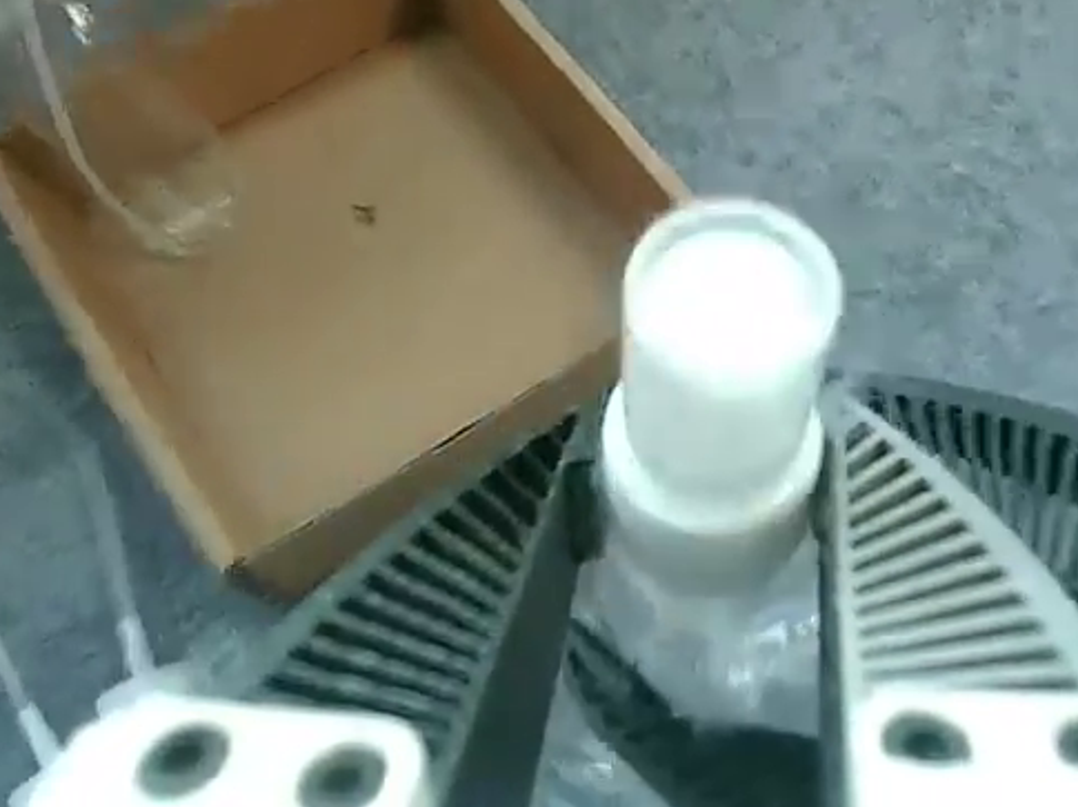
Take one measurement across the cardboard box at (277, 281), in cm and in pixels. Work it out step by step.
Physical size ≈ 15.7 cm
Endpoints: (104, 393), (590, 80)
Apparent size = √((590 - 104)² + (393 - 80)²) = 578 px
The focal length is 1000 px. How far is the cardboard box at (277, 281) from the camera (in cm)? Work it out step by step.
Distance = focal length × physical size / apparent size = 1000 × 15.7 / 578 = 27.2 cm
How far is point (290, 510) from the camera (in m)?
0.27
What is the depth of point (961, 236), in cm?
31.1
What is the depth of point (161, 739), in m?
0.07
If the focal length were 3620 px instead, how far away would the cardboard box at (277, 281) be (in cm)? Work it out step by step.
Distance = focal length × physical size / apparent size = 3620 × 15.7 / 578 = 98.3 cm
